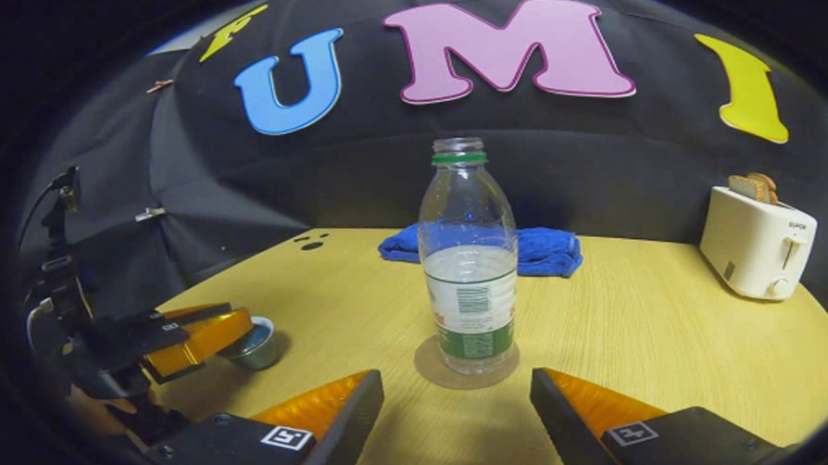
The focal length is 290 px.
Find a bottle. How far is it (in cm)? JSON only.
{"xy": [468, 271], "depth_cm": 18.9}
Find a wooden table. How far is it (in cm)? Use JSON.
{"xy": [646, 327], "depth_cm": 28.2}
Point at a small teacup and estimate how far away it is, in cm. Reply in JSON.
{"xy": [259, 350], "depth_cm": 25.8}
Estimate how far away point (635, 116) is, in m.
0.36
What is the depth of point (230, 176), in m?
0.67
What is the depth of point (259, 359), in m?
0.26
